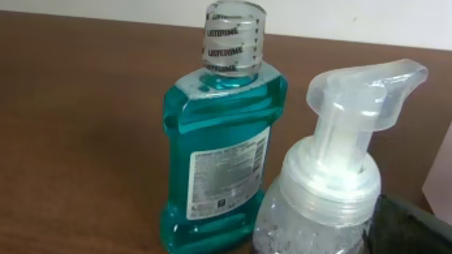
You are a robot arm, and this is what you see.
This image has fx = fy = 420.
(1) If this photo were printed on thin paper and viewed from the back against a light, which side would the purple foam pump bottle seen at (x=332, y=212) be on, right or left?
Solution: left
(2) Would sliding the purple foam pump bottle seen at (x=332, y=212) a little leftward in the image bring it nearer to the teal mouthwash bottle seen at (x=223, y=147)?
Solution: yes
